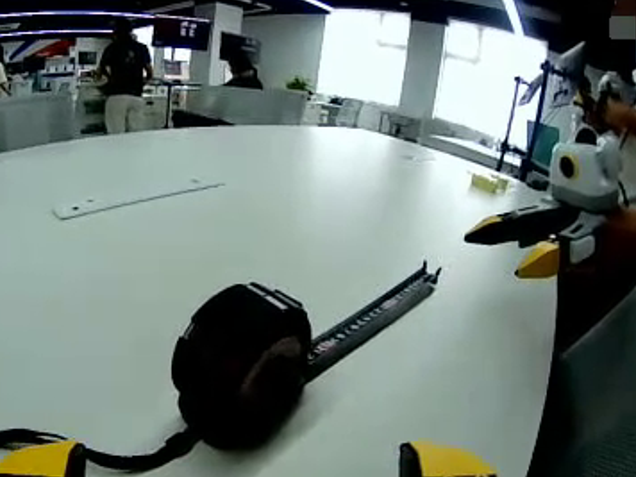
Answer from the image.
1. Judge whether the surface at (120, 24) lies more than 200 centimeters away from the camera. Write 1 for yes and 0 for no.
1
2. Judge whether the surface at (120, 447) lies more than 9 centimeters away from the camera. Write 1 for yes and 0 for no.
1
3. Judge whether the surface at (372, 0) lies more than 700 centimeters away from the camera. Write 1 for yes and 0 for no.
0
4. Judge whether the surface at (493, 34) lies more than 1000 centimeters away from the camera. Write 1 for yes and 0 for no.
0
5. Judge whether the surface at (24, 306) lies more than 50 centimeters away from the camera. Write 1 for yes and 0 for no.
0
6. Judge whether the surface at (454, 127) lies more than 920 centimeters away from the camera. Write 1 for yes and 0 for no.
0
